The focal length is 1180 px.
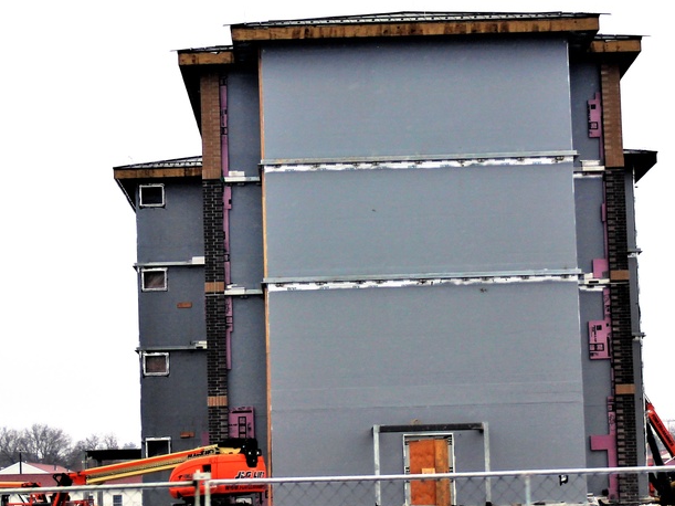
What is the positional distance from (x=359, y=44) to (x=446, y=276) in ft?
24.9

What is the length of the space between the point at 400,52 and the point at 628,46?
7.75 meters

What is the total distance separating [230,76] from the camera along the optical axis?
126 ft

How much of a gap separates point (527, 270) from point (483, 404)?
426cm

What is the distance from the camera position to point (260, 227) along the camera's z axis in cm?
3826

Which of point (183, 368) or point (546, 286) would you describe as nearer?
point (546, 286)

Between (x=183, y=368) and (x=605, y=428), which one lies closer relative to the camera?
(x=605, y=428)

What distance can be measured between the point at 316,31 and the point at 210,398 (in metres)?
12.3

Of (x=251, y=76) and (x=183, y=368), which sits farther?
(x=183, y=368)

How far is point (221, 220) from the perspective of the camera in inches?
1510

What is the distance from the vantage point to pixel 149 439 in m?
44.7

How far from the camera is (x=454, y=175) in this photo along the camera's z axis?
35819mm

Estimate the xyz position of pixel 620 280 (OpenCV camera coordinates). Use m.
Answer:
(9.06, 0.87, 37.89)

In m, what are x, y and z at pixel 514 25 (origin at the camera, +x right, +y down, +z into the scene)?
(5.37, -6.89, 36.07)

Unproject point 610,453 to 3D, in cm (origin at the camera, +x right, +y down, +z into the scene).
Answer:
(856, 629, 3698)

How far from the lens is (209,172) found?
38.2 meters

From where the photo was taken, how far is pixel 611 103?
38838mm

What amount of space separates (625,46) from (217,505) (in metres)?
19.4

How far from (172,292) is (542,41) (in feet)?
58.5

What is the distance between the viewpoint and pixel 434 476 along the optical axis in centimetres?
1292

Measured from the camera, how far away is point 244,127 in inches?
1514
